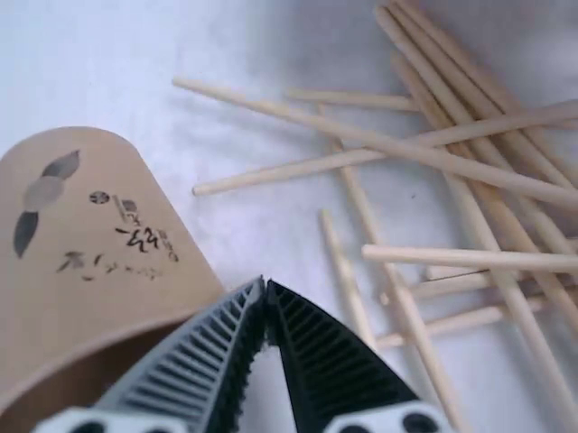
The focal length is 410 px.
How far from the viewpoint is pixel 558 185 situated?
5.33 inches

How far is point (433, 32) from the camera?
16.5cm

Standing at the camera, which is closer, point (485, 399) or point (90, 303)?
point (90, 303)

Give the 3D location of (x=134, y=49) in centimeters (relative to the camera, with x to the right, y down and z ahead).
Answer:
(-8.0, -8.7, 21.3)

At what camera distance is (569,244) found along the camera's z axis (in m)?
0.14

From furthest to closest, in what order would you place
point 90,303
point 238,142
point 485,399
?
point 238,142, point 485,399, point 90,303

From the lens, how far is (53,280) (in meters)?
0.10

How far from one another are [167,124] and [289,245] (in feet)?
0.28

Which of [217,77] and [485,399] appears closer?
[485,399]

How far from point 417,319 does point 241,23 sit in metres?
0.16

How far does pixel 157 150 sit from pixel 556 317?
17.2cm

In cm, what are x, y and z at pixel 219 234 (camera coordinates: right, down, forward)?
(-2.8, 0.7, 16.8)

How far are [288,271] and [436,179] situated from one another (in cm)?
6.7

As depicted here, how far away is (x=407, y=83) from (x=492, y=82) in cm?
3.1

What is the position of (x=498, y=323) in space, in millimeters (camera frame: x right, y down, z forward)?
(73, 37, 142)

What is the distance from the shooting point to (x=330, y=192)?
16.4 cm

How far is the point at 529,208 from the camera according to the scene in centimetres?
14.1

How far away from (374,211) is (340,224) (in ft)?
0.05

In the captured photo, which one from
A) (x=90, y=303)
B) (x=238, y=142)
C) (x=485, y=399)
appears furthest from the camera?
(x=238, y=142)

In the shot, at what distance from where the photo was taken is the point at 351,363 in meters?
0.09

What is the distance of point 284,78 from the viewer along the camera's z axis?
18.1 cm

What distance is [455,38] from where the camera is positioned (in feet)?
0.54

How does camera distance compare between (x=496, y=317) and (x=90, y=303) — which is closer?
(x=90, y=303)
